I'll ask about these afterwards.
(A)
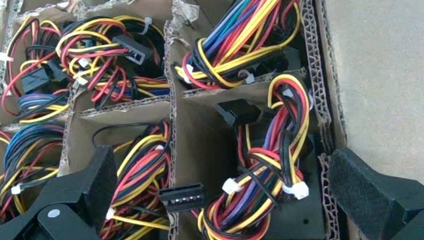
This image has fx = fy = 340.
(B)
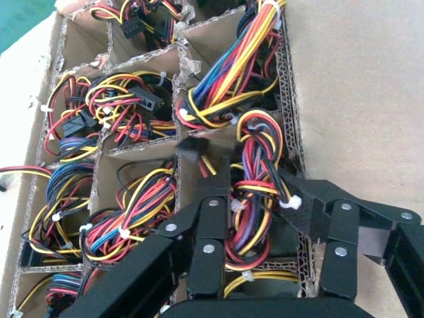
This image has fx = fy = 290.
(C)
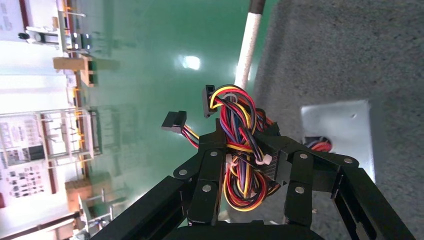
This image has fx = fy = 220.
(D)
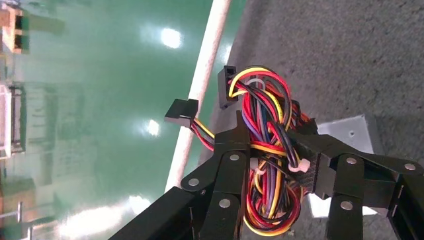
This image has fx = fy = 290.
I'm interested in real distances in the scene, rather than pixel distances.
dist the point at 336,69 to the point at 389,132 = 4.3 inches
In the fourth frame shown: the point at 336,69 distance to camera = 15.3 inches
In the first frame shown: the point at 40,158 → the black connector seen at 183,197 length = 5.3 inches
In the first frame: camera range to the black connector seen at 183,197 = 6.5 inches
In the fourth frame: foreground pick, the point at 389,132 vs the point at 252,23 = the point at 389,132
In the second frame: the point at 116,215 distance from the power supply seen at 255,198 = 4.1 inches
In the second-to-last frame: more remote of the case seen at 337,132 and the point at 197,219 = the case seen at 337,132
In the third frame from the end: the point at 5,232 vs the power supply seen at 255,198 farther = the point at 5,232
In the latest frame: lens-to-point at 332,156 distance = 4.9 inches
